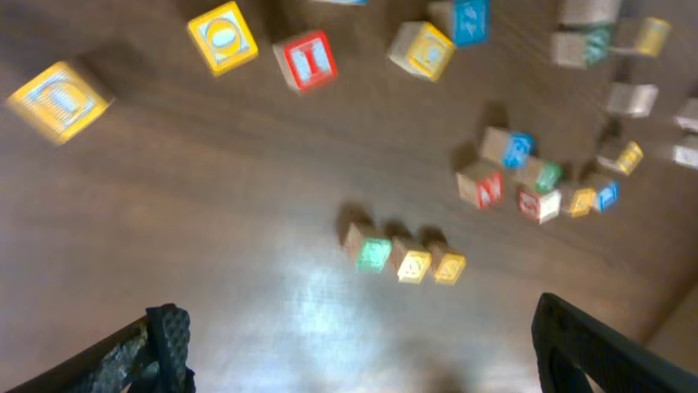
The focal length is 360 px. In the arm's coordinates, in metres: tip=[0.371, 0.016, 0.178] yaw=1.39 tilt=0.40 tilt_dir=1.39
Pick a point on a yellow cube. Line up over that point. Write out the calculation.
Yellow cube: pixel (59, 103)
Spot straight below the gripper: (242, 134)
Gap right in the picture ≈ -0.092 m
Gap up in the picture ≈ 0.035 m
Picture right, in the arm's axes = (cos(yaw), sin(yaw)) = (cos(1.39), sin(1.39)) = (0.180, 0.984)
Picture up, in the arm's axes = (-sin(yaw), cos(yaw)) = (-0.984, 0.180)
Move = gap right * picture right + gap up * picture up = -0.092 * (0.180, 0.984) + 0.035 * (-0.984, 0.180) = (-0.051, -0.084) m
Target = tip + move = (0.371, 0.016) + (-0.051, -0.084) = (0.320, -0.068) m
Distance to move = sqrt((-0.051)^2 + (-0.084)^2) = 0.098 m
Lined up already (within 0.02 m)? 0.098 >= 0.02, so no
